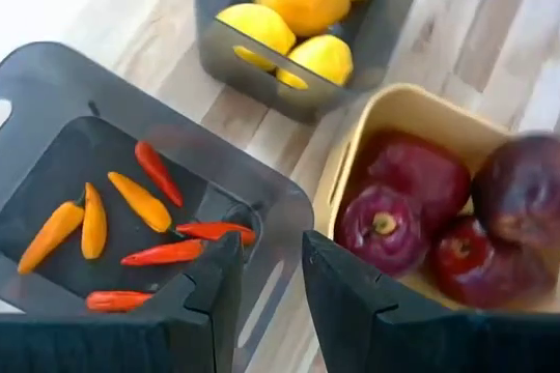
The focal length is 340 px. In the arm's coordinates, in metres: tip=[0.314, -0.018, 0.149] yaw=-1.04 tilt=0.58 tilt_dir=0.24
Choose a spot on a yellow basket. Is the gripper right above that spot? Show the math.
Yellow basket: at (404, 109)
Where the gripper would land: (220, 255)
Error right in the image ≈ 0.126 m
Error up in the image ≈ 0.104 m
Image right, in the arm's axes = (cos(yaw), sin(yaw)) = (cos(-1.04), sin(-1.04)) = (0.506, -0.862)
Image up, in the arm's axes = (-sin(yaw), cos(yaw)) = (0.862, 0.506)
Move = error right · image right + error up · image up = 0.126 · (0.506, -0.862) + 0.104 · (0.862, 0.506) = (0.153, -0.056) m
Goal = tip + move = (0.314, -0.018) + (0.153, -0.056) = (0.467, -0.074) m
Distance to move = √(0.153² + (-0.056)²) = 0.163 m
Lined up (within 0.02 m)? 0.163 ≥ 0.02, so no
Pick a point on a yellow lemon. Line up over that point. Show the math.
Yellow lemon: at (253, 19)
Where the gripper would land: (220, 255)
Error right in the image ≈ 0.016 m
Error up in the image ≈ 0.170 m
Image right, in the arm's axes = (cos(yaw), sin(yaw)) = (cos(-1.04), sin(-1.04)) = (0.506, -0.862)
Image up, in the arm's axes = (-sin(yaw), cos(yaw)) = (0.862, 0.506)
Move = error right · image right + error up · image up = 0.016 · (0.506, -0.862) + 0.170 · (0.862, 0.506) = (0.155, 0.072) m
Goal = tip + move = (0.314, -0.018) + (0.155, 0.072) = (0.469, 0.054) m
Distance to move = √(0.155² + 0.072²) = 0.171 m
Already lined up (within 0.02 m)? 0.171 ≥ 0.02, so no
